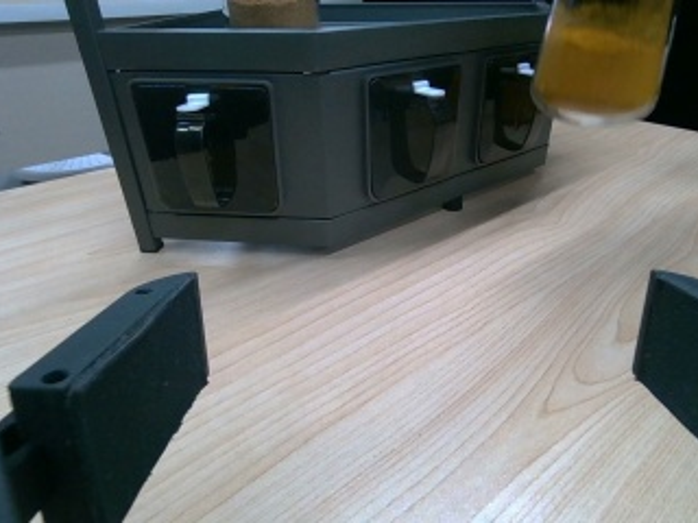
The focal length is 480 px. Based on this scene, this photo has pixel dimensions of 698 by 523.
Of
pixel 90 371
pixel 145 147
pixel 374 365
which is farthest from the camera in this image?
pixel 145 147

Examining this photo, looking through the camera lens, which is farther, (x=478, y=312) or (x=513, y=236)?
(x=513, y=236)

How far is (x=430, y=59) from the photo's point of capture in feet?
1.01

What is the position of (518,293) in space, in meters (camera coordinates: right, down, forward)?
(0.105, 0.020, 0.289)

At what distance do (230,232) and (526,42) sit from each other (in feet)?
0.87

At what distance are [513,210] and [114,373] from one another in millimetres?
376

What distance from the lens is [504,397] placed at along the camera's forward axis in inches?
8.48

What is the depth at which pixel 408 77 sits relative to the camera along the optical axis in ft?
0.99

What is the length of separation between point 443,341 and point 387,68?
0.17 m

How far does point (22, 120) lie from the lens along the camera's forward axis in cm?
130.8

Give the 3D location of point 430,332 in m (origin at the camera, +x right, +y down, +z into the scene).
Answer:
(0.045, 0.039, 0.258)

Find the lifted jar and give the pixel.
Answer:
(605, 59)

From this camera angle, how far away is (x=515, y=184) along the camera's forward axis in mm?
447

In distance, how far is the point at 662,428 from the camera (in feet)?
0.64

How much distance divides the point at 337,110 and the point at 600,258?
0.678ft

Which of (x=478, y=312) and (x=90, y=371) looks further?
(x=478, y=312)

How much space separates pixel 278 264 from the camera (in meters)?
0.33

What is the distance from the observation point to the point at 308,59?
263mm
